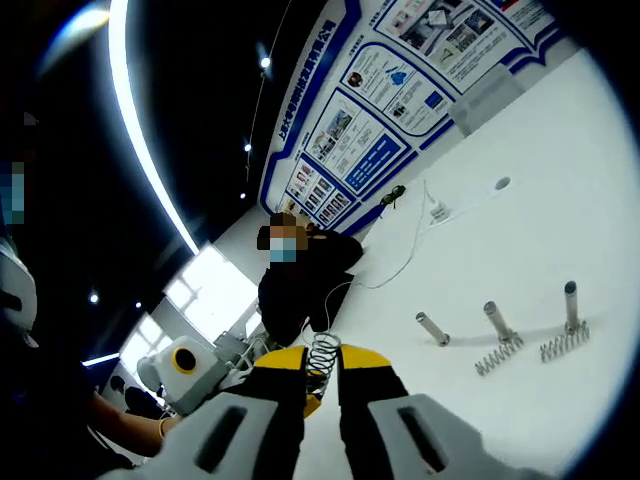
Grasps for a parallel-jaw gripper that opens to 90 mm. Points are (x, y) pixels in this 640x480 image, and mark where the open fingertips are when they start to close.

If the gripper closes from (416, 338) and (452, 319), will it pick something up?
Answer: Yes

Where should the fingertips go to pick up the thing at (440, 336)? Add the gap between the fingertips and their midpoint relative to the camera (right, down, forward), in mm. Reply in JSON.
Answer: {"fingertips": [[418, 326], [451, 334]], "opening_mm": 59, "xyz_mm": [126, 95, 204]}

